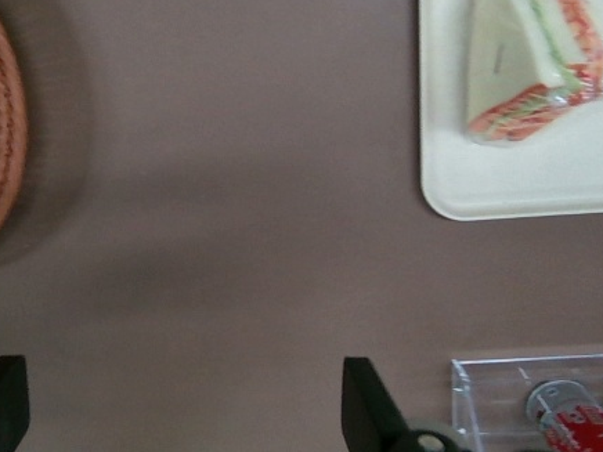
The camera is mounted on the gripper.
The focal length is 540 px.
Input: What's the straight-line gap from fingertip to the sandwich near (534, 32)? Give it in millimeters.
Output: I estimate 279 mm.
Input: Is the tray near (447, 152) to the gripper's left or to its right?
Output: Confirmed: right.
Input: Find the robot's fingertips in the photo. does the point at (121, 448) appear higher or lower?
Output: The point at (121, 448) is lower in the photo.
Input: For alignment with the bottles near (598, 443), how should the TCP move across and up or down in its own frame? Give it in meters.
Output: Go 0.273 m to the right and 0.157 m down.
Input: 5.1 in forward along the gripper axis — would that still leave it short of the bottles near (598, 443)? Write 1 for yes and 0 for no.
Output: 1
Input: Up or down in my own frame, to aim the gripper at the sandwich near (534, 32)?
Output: It's up in the gripper's frame.
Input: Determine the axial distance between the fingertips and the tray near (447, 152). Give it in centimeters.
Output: That'd be 25.2 cm.
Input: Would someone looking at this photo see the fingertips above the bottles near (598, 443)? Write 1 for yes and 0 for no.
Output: 1.
